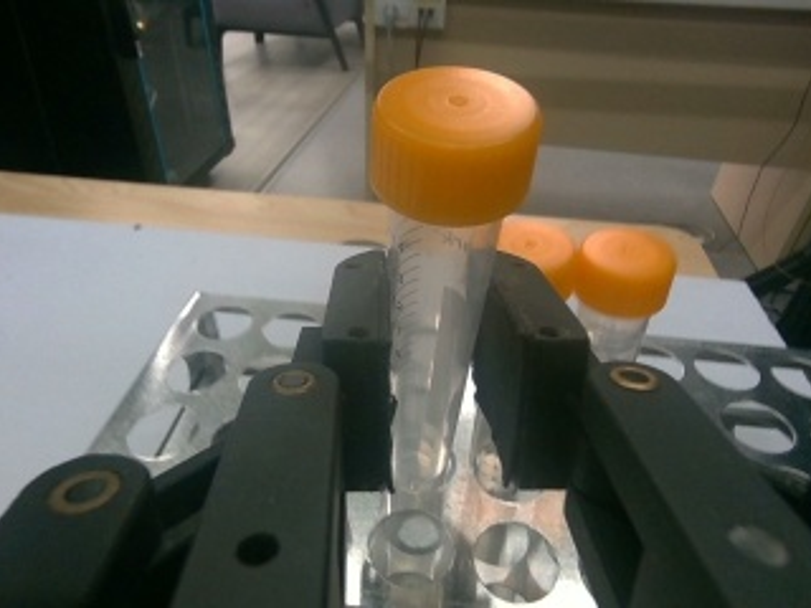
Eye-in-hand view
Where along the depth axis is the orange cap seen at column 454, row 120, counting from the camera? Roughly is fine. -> 0.06 m
